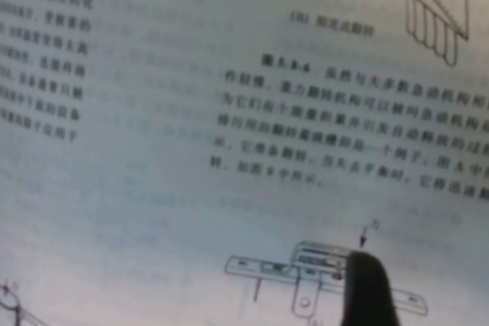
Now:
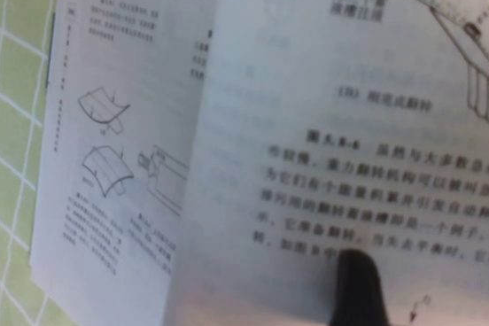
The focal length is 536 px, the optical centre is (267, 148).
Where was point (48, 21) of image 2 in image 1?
out of view
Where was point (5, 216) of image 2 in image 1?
out of view
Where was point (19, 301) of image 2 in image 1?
out of view
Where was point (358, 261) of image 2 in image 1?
on the gripper
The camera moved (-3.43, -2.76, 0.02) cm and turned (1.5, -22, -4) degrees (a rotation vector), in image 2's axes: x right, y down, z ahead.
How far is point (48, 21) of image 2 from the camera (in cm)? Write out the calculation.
Same point in image 1: out of view, so can't triangulate
Depth ≈ 26.8 cm
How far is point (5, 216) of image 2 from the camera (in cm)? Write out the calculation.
Same point in image 1: out of view, so can't triangulate
Depth ≈ 32.3 cm
